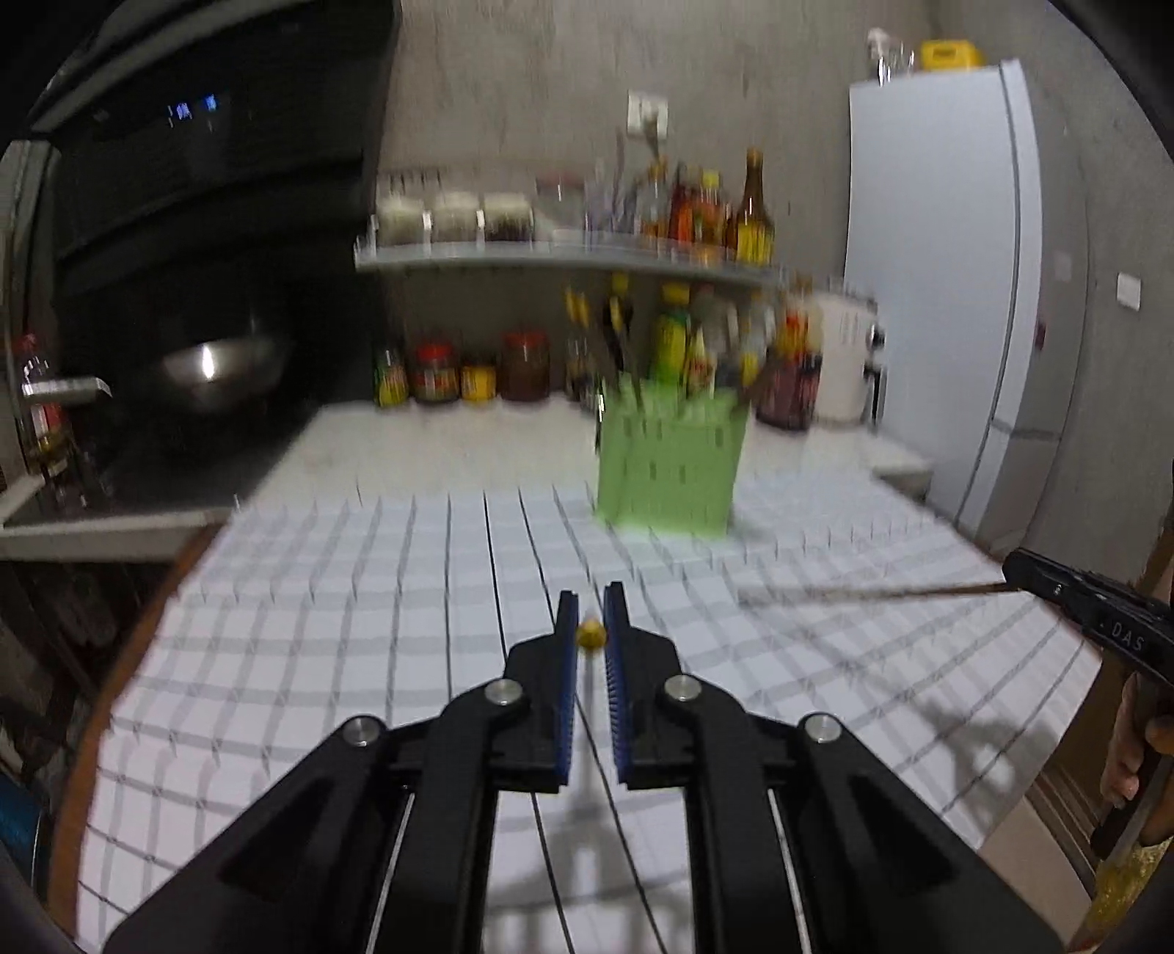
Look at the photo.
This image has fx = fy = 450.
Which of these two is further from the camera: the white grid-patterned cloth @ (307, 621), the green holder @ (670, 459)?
The green holder.

